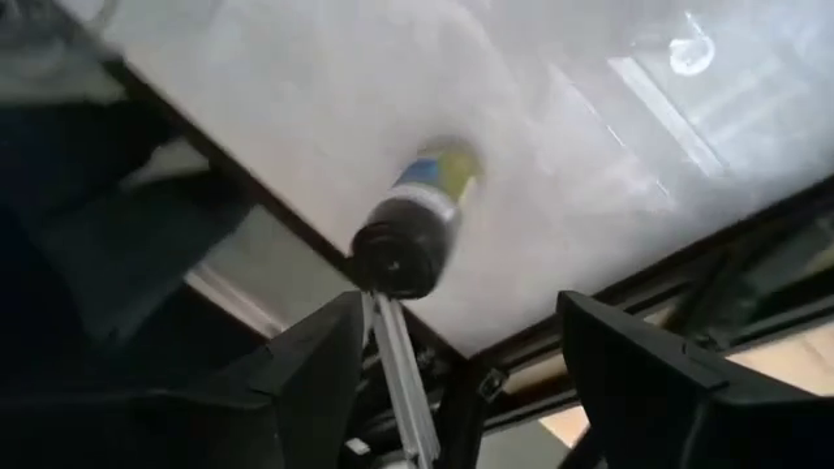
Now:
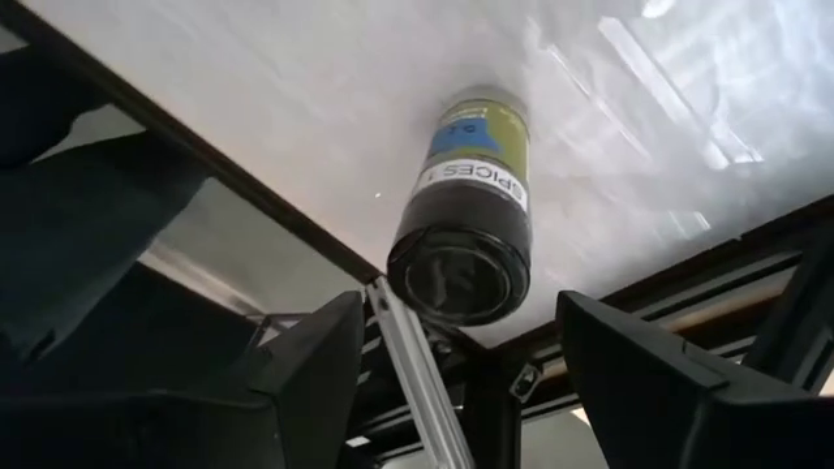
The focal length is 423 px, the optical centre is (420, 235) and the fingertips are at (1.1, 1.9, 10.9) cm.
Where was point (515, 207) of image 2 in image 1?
[437, 217]
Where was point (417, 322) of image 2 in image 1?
[404, 328]
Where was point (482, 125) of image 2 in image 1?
[433, 163]
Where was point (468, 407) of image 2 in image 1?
[442, 404]
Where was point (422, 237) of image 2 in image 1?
[369, 231]
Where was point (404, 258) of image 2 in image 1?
[357, 245]
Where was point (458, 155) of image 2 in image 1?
[410, 182]
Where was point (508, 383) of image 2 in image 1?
[476, 384]
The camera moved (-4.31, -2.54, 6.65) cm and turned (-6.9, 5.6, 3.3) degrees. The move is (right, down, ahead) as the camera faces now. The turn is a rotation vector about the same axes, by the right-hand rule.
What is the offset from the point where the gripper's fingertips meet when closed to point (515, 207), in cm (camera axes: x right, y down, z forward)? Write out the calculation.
Match in image 1: (437, 217)
Lens distortion: small
Without the rotation = (437, 217) rotated by (6.9, -5.6, -3.3) degrees = (393, 166)
Shift in x = 393 − 515 = -122 px
Pixels from centre = 393 − 420 = -27 px
Depth = (focal length × move right − pixels from centre × move ahead) ÷ shift = (423 × (-4.31) − (-27) × 6.65) ÷ (-122) = (-1823.13 − (-179.55)) ÷ (-122) = -1643.58 ÷ (-122) = 13.5 cm
Right of the camera = (x − centre x) × depth ÷ focal length = (515 − 420) × 13.5 ÷ 423 = 3.0 cm
Down from the camera = (y − centre y) × depth ÷ focal length = (207 − 235) × 13.5 ÷ 423 = -0.9 cm
From the fingertips = (right, down, depth) − fingertips = (3.0, -0.9, 13.5) − (1.1, 1.9, 10.9) = (1.9, -2.8, 2.6) cm
Would the fingertips close on that exact spot? no
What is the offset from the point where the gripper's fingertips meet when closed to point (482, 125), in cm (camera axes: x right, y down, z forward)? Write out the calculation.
Match in image 1: (433, 163)
Lens distortion: small
Without the rotation = (433, 163) rotated by (6.9, -5.6, -3.3) degrees = (386, 110)
Shift in x = 386 − 482 = -96 px
Pixels from centre = 386 − 420 = -34 px
Depth = (focal length × move right − pixels from centre × move ahead) ÷ shift = (423 × (-4.31) − (-34) × 6.65) ÷ (-96) = (-1823.13 − (-226.1)) ÷ (-96) = -1597.03 ÷ (-96) = 16.6 cm
Right of the camera = (x − centre x) × depth ÷ focal length = (482 − 420) × 16.6 ÷ 423 = 2.4 cm
Down from the camera = (y − centre y) × depth ÷ focal length = (125 − 235) × 16.6 ÷ 423 = -4.3 cm
From the fingertips = (right, down, depth) − fingertips = (2.4, -4.3, 16.6) − (1.1, 1.9, 10.9) = (1.3, -6.2, 5.7) cm
Would the fingertips close on that exact spot? no
